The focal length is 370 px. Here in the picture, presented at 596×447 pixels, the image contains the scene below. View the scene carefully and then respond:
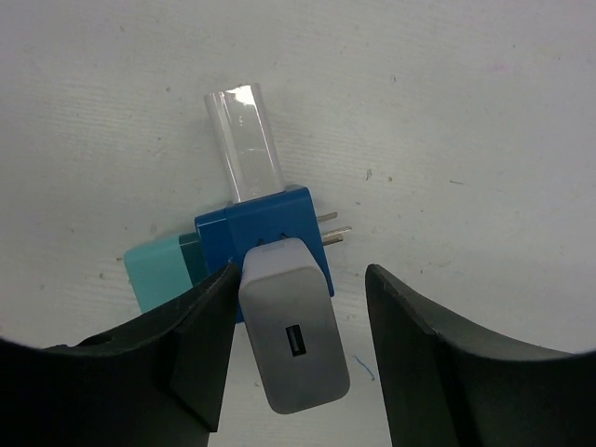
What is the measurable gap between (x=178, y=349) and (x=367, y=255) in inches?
7.18

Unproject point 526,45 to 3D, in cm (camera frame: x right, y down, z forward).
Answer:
(15.2, -12.7, 24.9)

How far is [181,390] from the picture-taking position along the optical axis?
8.3 cm

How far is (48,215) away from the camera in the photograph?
0.223m

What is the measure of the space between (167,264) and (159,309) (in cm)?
10.1

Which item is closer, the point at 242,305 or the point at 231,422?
the point at 242,305

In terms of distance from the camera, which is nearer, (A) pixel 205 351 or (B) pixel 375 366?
(A) pixel 205 351

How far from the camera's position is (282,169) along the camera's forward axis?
237 millimetres

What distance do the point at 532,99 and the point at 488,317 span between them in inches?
6.20

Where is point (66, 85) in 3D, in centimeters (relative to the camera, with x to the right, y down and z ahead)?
(-14.4, -8.7, 21.8)

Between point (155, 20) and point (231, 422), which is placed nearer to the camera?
point (155, 20)

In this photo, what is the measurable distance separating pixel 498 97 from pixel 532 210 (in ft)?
0.276

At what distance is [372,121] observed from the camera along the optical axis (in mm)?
241

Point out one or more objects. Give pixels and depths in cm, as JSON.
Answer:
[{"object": "blue socket", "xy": [265, 224], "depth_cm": 17.4}, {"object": "white plug", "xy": [293, 347], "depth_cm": 11.8}]

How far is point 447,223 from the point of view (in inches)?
10.00

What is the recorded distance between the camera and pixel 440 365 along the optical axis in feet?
0.222

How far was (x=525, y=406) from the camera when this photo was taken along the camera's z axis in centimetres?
4.7

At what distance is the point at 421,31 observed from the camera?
240 millimetres
